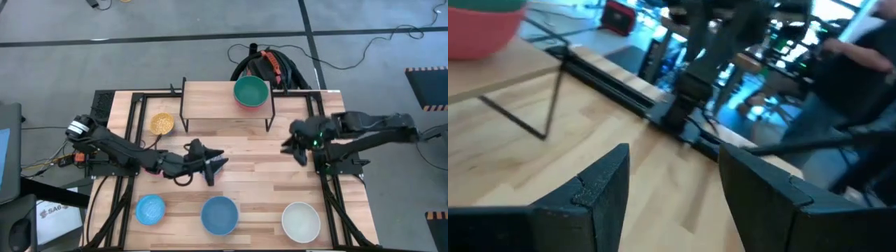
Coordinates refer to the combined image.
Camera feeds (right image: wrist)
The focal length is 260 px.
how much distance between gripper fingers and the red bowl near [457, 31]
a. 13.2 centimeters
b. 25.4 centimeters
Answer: b. 25.4 centimeters
